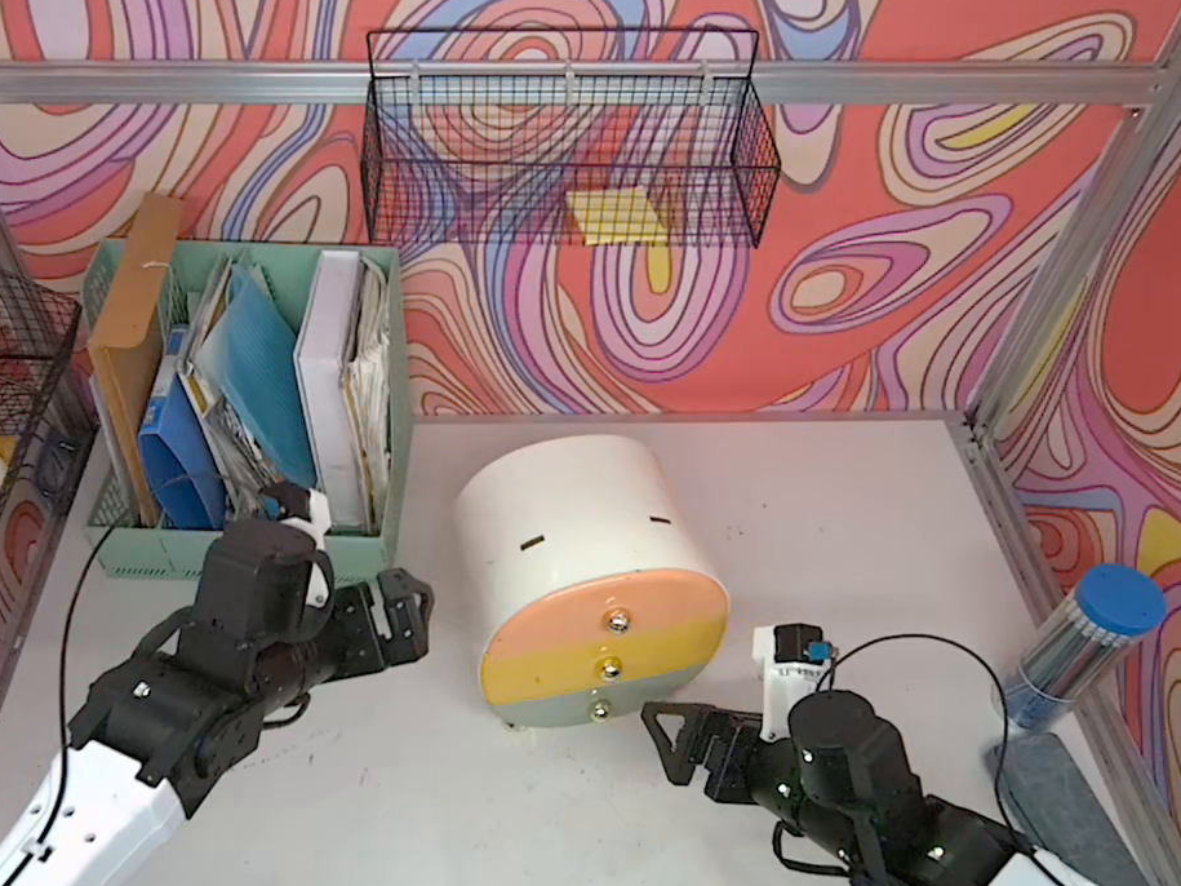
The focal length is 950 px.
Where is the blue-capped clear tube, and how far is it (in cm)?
(1109, 610), 80.9 cm
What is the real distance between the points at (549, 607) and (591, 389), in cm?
52.7
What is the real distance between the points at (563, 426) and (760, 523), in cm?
28.8
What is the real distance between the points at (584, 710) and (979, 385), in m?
0.726
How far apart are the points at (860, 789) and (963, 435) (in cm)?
78.6
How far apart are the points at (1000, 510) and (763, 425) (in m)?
0.304
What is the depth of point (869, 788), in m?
0.607
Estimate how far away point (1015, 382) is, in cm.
119.6
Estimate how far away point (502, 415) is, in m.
1.258
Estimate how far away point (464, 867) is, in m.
0.873
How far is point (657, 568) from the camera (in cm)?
78.9
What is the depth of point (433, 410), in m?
1.255
